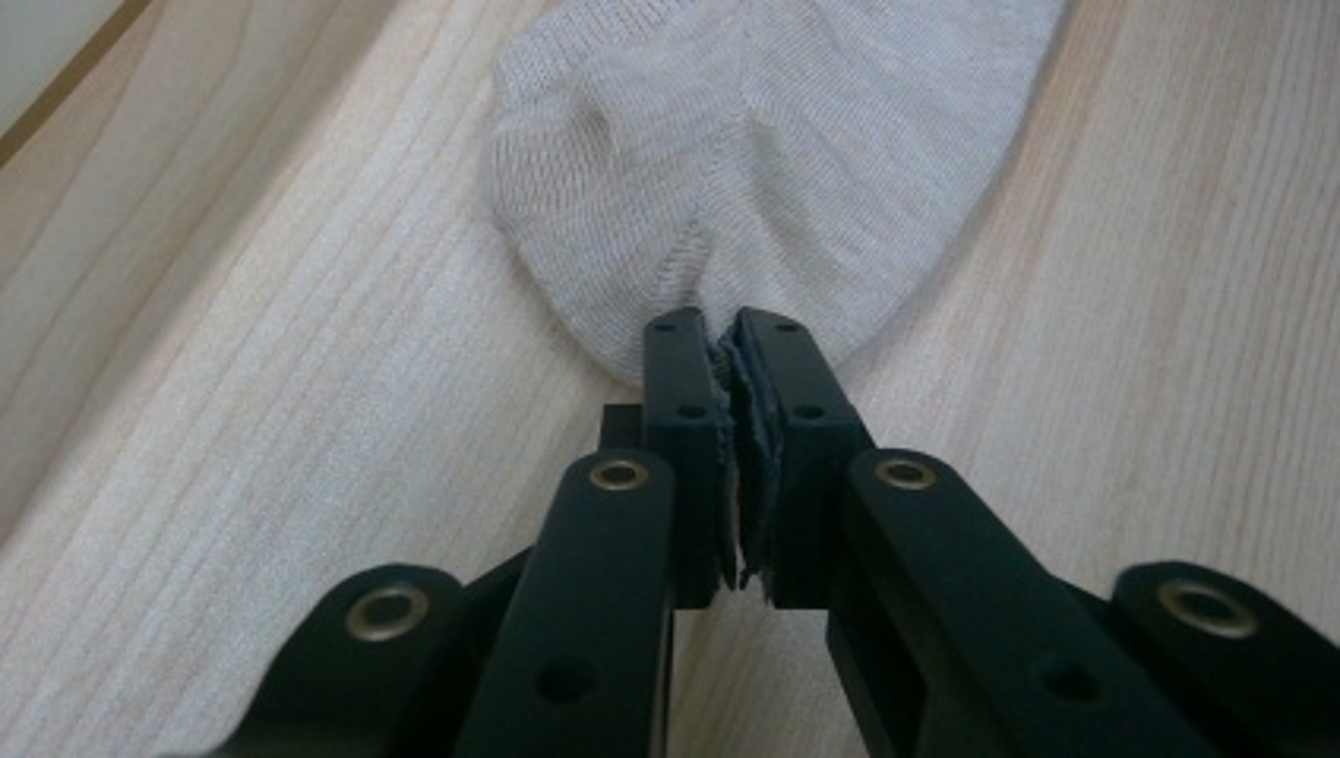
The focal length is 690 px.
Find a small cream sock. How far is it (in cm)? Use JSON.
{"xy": [750, 146], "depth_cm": 10.9}
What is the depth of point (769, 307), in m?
0.105
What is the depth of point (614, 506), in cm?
6.6
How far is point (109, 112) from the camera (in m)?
0.122
